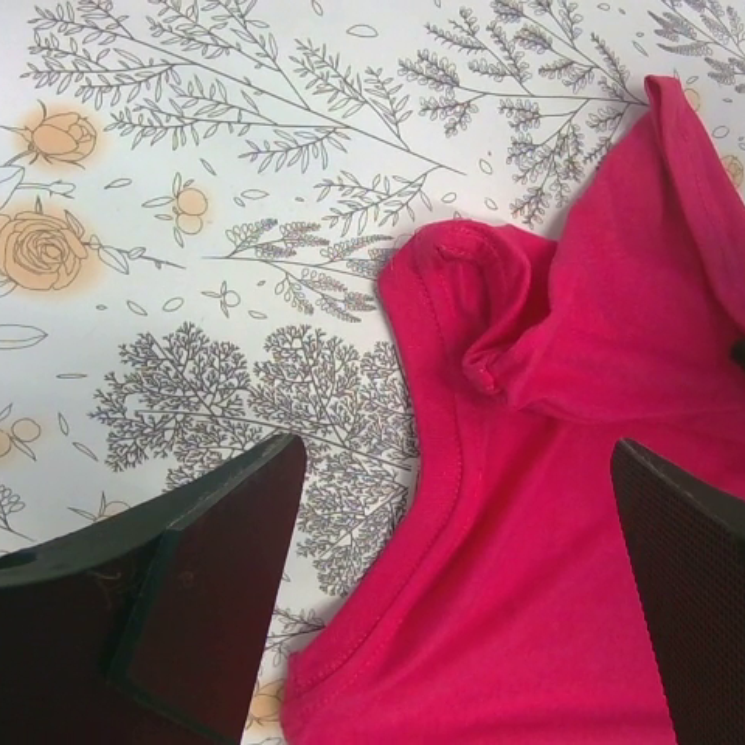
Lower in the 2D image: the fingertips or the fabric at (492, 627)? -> The fabric at (492, 627).
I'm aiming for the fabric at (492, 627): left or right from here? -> Right.
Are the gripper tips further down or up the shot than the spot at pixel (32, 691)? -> Up.
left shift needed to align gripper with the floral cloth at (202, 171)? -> Yes.
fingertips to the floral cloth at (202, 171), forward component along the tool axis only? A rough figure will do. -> About 11 cm.
